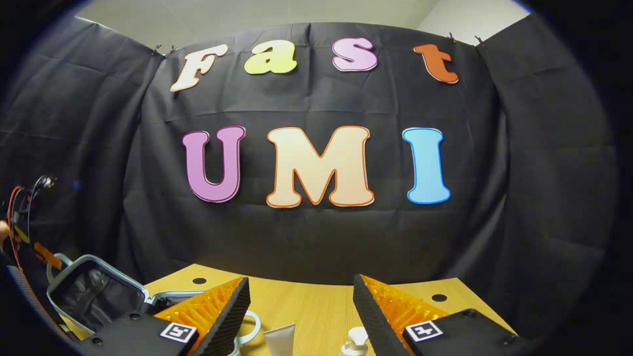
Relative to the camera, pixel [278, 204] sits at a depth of 71 cm.
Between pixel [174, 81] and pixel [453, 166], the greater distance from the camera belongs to pixel [174, 81].
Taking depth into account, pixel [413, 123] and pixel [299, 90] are 48 cm apart.
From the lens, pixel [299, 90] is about 81 cm away.
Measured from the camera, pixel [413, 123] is 72 cm away.
